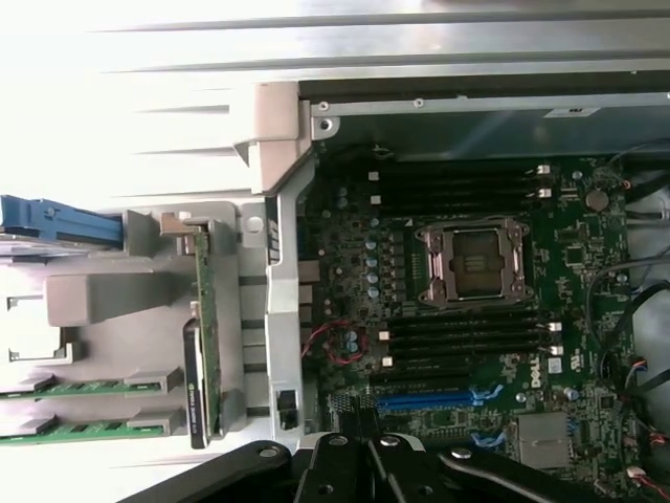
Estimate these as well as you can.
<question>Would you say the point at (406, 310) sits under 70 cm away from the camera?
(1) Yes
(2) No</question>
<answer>(1) Yes</answer>
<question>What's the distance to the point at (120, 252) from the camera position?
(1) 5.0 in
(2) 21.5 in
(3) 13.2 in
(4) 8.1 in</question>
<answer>(3) 13.2 in</answer>
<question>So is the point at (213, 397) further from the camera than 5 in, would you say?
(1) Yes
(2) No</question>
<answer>(1) Yes</answer>
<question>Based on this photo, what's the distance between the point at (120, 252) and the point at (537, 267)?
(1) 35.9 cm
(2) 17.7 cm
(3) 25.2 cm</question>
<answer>(1) 35.9 cm</answer>
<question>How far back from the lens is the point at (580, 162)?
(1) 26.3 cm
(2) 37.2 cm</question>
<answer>(2) 37.2 cm</answer>
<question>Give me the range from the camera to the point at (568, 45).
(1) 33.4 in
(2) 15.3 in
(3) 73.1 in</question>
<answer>(2) 15.3 in</answer>
